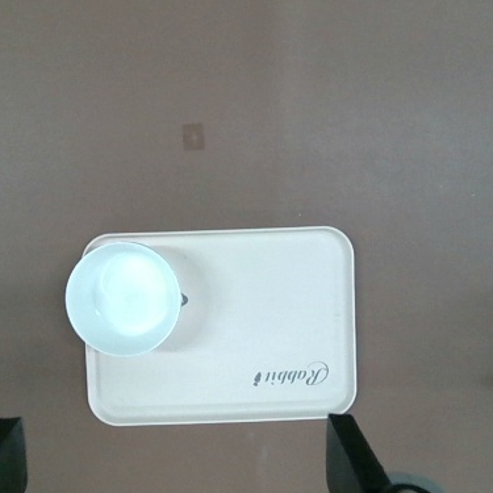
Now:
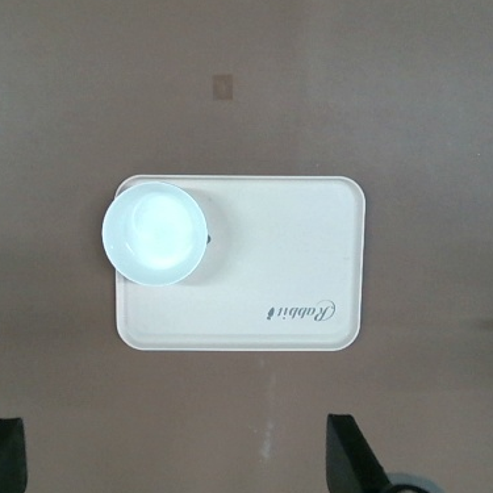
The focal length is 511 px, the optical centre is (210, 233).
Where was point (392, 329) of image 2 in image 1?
[393, 391]
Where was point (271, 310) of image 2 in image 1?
[258, 376]
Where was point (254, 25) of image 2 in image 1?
[223, 71]
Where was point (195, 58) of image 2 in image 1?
[162, 108]
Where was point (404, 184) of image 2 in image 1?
[395, 231]
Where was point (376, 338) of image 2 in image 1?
[376, 402]
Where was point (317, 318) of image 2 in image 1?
[309, 382]
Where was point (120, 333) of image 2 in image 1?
[92, 408]
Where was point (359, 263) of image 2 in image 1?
[352, 319]
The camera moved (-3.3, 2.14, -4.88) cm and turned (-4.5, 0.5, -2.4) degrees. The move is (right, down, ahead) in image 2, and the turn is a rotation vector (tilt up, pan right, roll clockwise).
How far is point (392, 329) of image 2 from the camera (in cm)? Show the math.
Match in image 1: (393, 391)
Lens distortion: small
With the camera's turn undone = (393, 391) rotated by (4.5, -0.5, 2.4) degrees = (378, 355)
Disparity in y = 355 − 329 = 26 px
Pixels from centre = 355 − 233 = 122 px
Depth = (focal length × move down − pixels from centre × move ahead) ÷ disparity = (511 × 2.14 − 122 × (-4.88)) ÷ 26 = (1093.54 − (-595.36)) ÷ 26 = 1688.9 ÷ 26 = 65.0 cm
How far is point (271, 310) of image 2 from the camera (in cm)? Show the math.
Match in image 1: (258, 376)
Lens distortion: small
With the camera's turn undone = (258, 376) rotated by (4.5, -0.5, 2.4) degrees = (248, 335)
Disparity in y = 335 − 310 = 25 px
Pixels from centre = 335 − 233 = 102 px
Depth = (focal length × move down − pixels from centre × move ahead) ÷ disparity = (511 × 2.14 − 102 × (-4.88)) ÷ 25 = (1093.54 − (-497.76)) ÷ 25 = 1591.3 ÷ 25 = 63.7 cm
